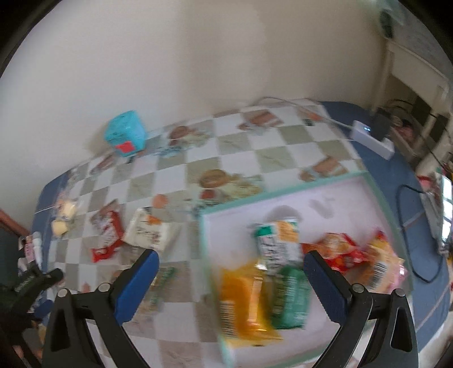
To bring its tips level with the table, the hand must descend 4.2in.
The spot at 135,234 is 0.6in above the table.
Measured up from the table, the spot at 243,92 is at 1.7in.
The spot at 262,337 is 1.8in above the table.
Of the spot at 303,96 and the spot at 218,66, the spot at 303,96 is lower.
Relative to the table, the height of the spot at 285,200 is 0.0in.
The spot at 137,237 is 0.6in above the table.
